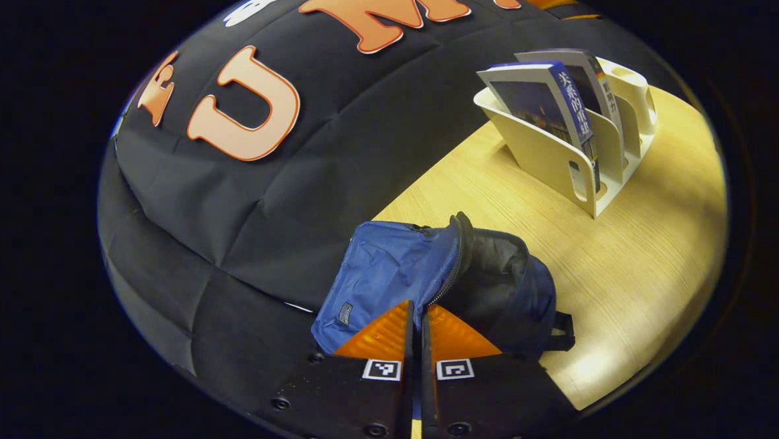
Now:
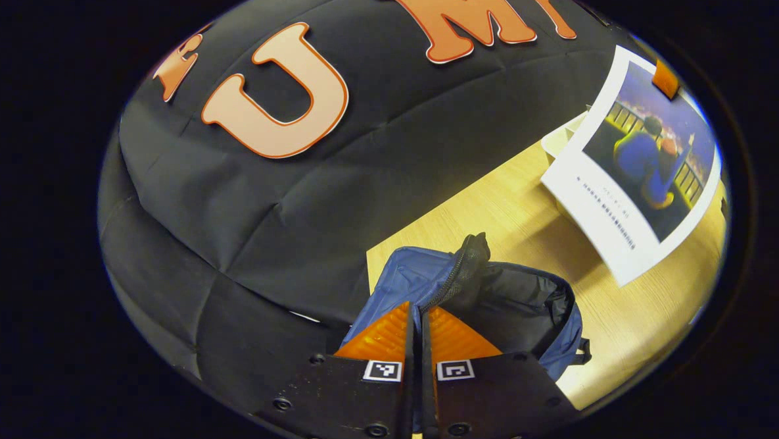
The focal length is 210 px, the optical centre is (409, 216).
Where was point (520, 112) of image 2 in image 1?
[472, 83]
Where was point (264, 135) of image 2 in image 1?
[239, 142]
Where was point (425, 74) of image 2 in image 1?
[361, 65]
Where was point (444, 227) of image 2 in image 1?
[414, 204]
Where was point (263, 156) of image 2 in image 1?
[242, 160]
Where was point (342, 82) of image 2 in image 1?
[292, 88]
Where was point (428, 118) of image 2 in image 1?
[375, 103]
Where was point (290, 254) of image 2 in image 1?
[277, 245]
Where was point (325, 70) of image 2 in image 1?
[276, 80]
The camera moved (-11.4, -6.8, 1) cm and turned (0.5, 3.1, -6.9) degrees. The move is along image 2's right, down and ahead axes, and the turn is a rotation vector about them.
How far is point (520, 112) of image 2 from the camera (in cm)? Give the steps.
In image 1: (472, 83)
Lens distortion: too large to triangulate
Estimated depth ≈ 47.2 cm
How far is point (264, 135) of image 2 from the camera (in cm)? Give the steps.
In image 1: (239, 142)
Lens distortion: too large to triangulate
Estimated depth ≈ 34.5 cm
